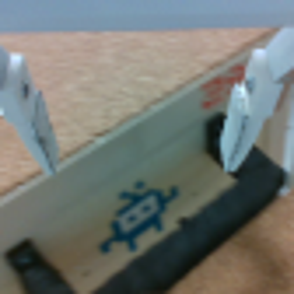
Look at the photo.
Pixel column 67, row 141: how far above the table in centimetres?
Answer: 0.0
